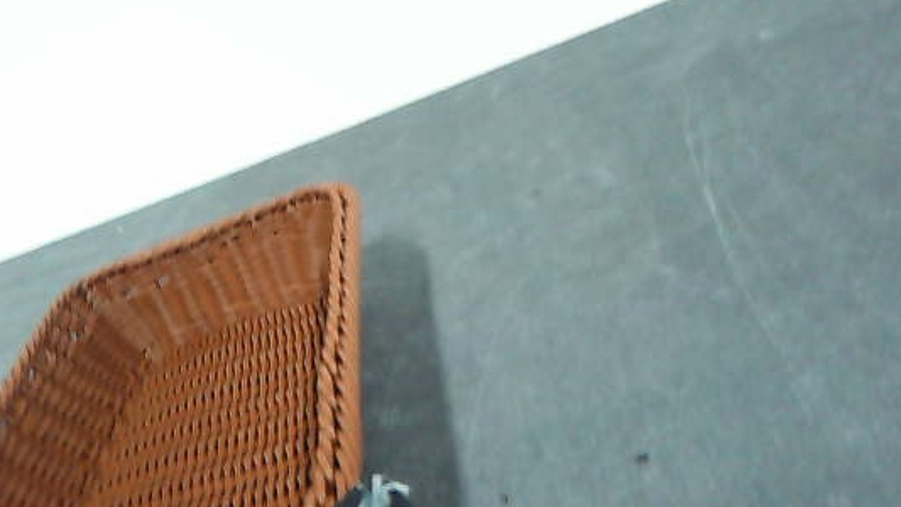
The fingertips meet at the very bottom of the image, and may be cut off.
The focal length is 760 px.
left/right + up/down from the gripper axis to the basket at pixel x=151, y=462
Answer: To center the basket at pixel x=151, y=462 on the tool axis, the gripper moves 0.115 metres left and 0.115 metres down.
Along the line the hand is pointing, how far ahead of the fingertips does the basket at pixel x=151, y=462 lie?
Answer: To be level with the basket at pixel x=151, y=462, the gripper must still advance 0.221 metres.
